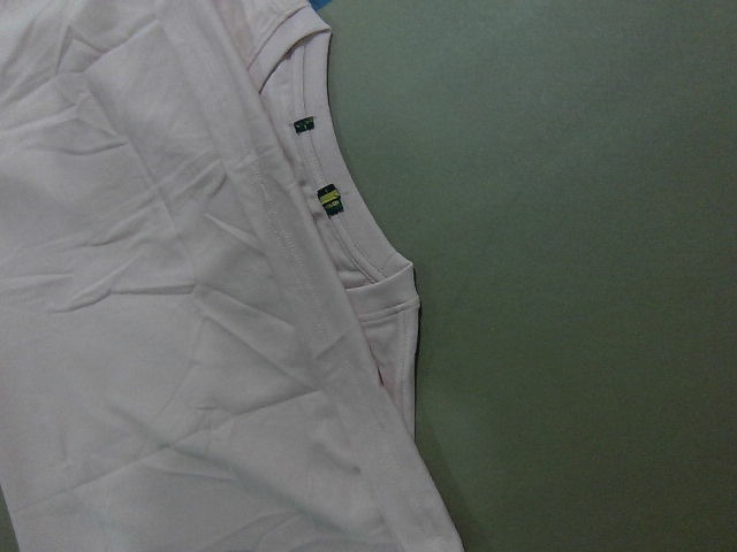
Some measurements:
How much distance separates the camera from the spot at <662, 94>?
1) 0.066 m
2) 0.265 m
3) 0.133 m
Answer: 2
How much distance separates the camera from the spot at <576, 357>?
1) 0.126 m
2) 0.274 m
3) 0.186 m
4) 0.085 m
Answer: 2
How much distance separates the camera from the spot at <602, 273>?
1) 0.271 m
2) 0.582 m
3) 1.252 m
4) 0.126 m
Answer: 1
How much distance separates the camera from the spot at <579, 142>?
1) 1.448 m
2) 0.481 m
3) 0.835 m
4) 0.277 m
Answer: 4
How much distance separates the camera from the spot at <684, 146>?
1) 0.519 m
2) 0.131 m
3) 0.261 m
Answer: 3
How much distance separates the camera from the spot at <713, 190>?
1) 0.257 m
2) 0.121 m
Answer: 1
